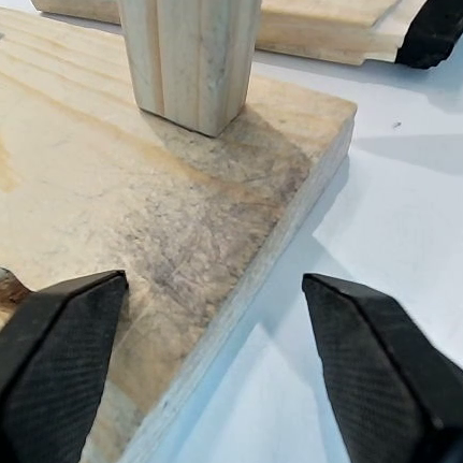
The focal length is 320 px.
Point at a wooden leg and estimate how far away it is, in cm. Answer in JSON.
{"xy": [190, 27], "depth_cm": 10.1}
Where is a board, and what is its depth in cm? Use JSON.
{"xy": [18, 158], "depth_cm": 12.8}
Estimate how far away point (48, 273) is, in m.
0.104
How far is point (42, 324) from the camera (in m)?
0.063
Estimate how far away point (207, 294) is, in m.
0.094
